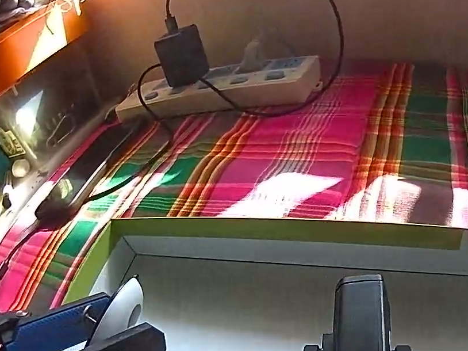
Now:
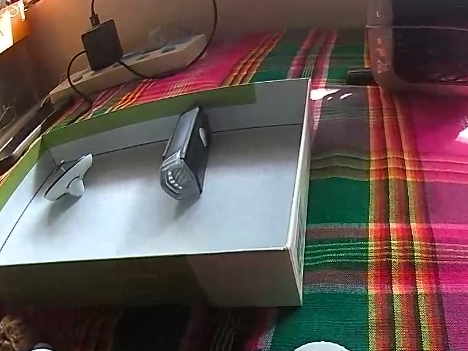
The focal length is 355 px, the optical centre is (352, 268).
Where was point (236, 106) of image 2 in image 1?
[429, 249]
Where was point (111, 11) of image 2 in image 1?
[191, 11]
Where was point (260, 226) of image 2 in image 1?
out of view
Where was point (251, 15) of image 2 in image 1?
[374, 36]
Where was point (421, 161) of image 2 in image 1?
out of view
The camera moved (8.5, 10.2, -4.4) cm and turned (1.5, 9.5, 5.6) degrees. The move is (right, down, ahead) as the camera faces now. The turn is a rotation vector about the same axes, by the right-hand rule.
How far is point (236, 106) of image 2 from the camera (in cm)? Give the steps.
In image 1: (429, 249)
Lens distortion: too large to triangulate
Depth by eye: about 21.2 cm
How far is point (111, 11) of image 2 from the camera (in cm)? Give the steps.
In image 1: (191, 11)
Lens distortion: too large to triangulate
Depth by eye: about 34.7 cm
